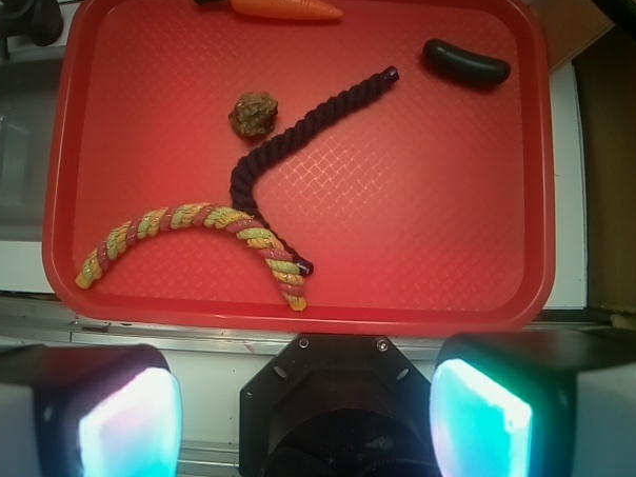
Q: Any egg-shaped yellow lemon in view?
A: Nope.
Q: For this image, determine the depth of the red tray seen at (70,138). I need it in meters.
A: Relative to the camera, the red tray seen at (70,138) sits at a depth of 0.277 metres.
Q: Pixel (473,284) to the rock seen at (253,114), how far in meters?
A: The distance from pixel (473,284) to the rock seen at (253,114) is 0.219 metres.
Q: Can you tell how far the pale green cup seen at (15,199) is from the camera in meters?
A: I don't see any pale green cup in this image.
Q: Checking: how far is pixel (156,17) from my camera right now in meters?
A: The distance from the camera to pixel (156,17) comes out to 0.291 metres.
